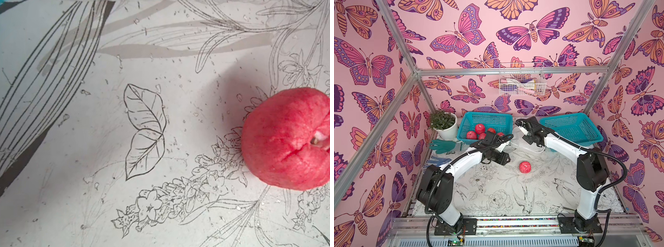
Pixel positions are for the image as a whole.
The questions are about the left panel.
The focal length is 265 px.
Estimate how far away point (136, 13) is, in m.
0.206
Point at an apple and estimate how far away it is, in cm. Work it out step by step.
Position in the image: (295, 137)
Edges: (287, 188), (302, 87)
Span in pixels = sqrt((302 - 287)**2 + (188 - 87)**2) = 102 px
Physical span ~ 6.5 cm
Depth = focal length * physical span / span in pixels = 265 * 6.5 / 102 = 16.9 cm
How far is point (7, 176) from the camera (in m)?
0.167
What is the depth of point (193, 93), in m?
0.215
